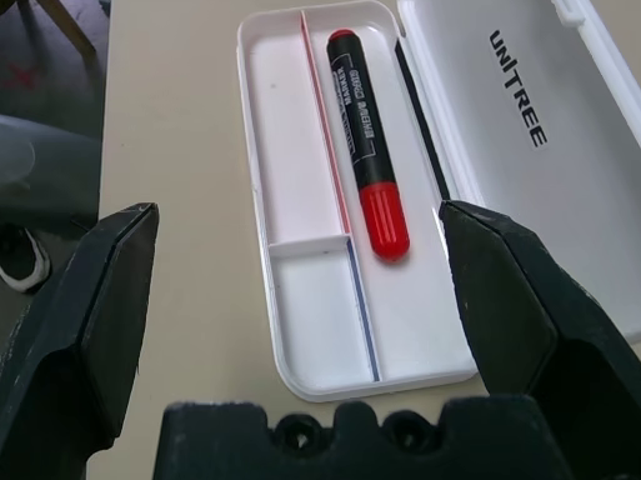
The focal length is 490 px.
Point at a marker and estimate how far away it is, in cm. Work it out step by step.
Pixel: (374, 173)
Edge pixels: (350, 149), (383, 141)
Size in the image = √((383 − 350)² + (149 − 141)²) = 34 px
Real size ≈ 1.6 cm
Distance = focal length × real size / size in the image = 490 × 1.6 / 34 = 23.1 cm
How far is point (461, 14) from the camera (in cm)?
21.6
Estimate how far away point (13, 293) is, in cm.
98.2
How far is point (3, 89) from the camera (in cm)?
116.6
